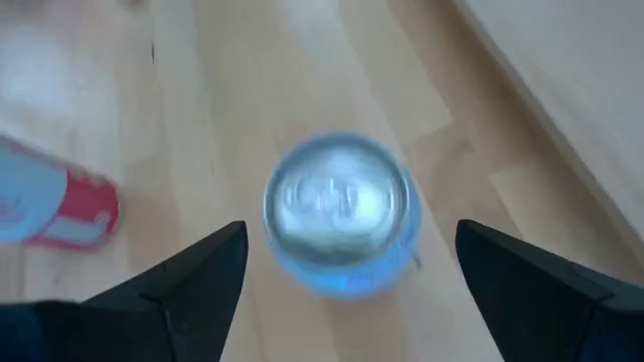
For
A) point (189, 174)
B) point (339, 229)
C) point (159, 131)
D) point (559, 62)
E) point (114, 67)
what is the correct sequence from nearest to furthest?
point (339, 229) < point (559, 62) < point (189, 174) < point (159, 131) < point (114, 67)

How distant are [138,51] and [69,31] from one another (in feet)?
0.366

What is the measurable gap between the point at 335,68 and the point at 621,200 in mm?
221

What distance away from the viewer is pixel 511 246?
82 mm

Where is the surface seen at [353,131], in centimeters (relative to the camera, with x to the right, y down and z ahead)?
(2.7, -4.1, 26.8)

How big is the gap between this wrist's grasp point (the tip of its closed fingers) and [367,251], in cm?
0.7

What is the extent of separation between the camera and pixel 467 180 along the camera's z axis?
0.777ft

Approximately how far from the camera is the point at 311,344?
0.708ft

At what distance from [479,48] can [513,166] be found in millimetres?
109

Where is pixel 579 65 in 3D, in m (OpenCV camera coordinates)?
(0.164, -0.073, 0.206)

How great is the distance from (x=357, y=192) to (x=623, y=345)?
0.074m

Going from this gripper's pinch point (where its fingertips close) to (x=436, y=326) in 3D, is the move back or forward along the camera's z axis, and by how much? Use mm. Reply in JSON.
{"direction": "forward", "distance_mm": 98}

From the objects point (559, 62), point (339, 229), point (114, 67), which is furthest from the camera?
point (114, 67)

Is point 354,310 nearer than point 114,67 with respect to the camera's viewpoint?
Yes

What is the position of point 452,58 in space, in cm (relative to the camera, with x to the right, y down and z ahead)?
(11.1, -10.4, 27.6)

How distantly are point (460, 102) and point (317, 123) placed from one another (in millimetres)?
116

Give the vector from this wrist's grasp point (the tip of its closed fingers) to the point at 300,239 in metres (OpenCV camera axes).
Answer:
(-0.018, 0.002, 0.004)

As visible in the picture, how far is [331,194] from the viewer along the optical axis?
0.115 meters

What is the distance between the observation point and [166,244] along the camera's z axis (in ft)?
0.852

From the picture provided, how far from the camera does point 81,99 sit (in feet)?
1.105

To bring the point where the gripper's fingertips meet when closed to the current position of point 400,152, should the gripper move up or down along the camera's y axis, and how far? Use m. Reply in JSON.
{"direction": "up", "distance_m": 0.041}

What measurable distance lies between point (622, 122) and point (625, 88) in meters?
0.024

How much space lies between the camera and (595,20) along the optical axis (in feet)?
0.708

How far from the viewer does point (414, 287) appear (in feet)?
0.714

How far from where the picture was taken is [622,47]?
205 mm

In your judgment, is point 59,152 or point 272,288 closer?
point 272,288

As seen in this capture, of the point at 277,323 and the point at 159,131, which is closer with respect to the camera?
the point at 277,323
